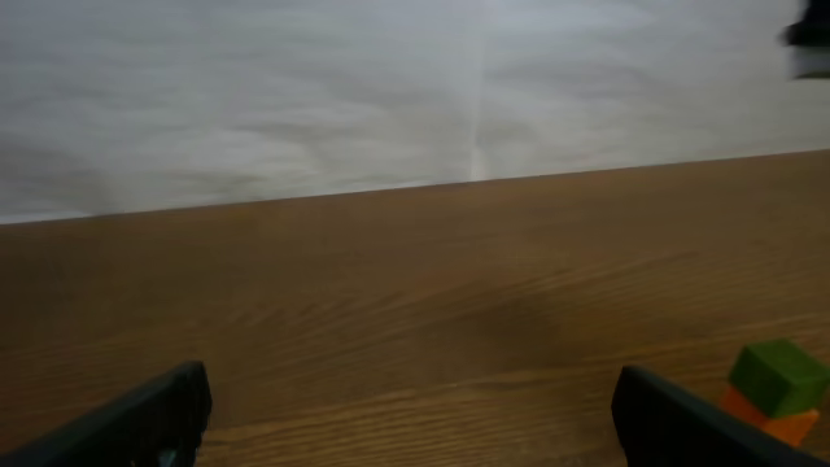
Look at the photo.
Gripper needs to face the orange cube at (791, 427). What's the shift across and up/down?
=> Right by 19.7 centimetres, down by 11.4 centimetres
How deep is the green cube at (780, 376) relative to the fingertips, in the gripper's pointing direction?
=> 9.5 centimetres
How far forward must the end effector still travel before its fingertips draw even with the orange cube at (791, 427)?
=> 9.3 centimetres
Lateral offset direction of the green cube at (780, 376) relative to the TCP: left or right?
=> Right
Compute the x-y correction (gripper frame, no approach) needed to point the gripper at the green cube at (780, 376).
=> Right by 18.0 centimetres, down by 8.1 centimetres
